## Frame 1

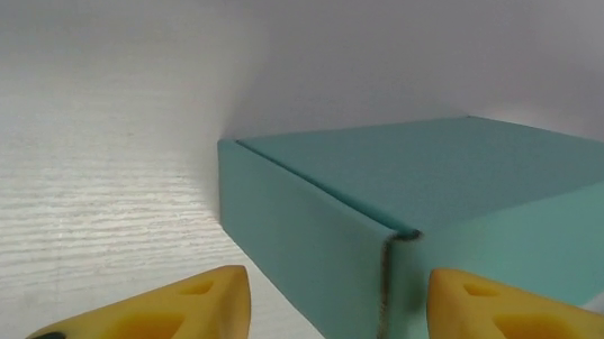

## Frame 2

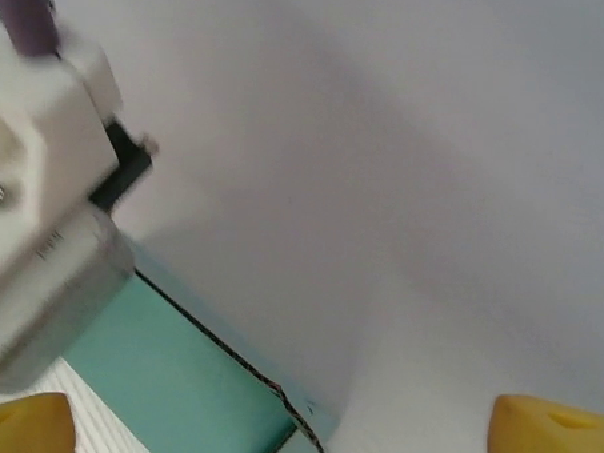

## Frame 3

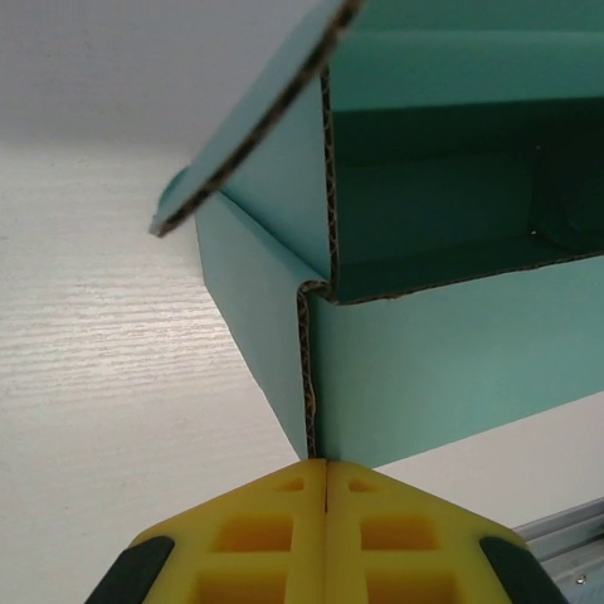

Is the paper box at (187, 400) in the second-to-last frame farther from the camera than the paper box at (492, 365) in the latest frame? yes
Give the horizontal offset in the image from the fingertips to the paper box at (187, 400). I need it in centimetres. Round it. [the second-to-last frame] 3 cm left
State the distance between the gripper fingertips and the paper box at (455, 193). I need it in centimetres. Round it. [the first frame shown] 4 cm
